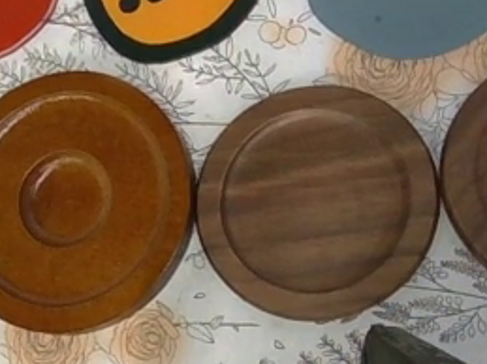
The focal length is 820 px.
Question: Let me know the depth of the point at (x=241, y=58).
A. 57.5 cm B. 33.6 cm C. 19.6 cm D. 11.4 cm
Answer: B

Question: What is the distance between the camera and the point at (x=423, y=154)?
A. 30.8 cm B. 64.6 cm
Answer: A

Question: what depth is the point at (x=455, y=66) at
A. 50.4 cm B. 31.8 cm
Answer: B

